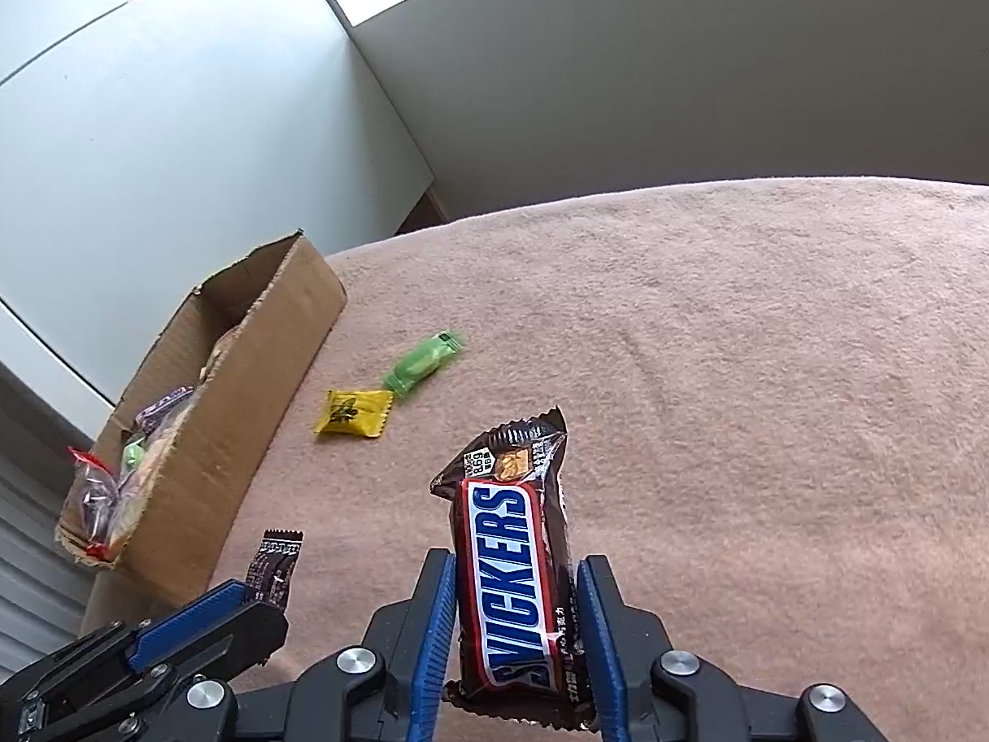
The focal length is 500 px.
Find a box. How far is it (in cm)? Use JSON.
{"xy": [285, 298], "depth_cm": 28.8}
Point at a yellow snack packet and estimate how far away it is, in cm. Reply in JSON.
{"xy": [352, 412], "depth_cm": 25.5}
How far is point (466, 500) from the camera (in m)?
0.123
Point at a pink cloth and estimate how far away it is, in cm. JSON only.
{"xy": [863, 419], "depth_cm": 15.2}
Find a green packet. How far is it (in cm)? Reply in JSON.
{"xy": [437, 349], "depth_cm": 26.0}
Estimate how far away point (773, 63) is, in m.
0.443
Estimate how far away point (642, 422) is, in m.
0.191
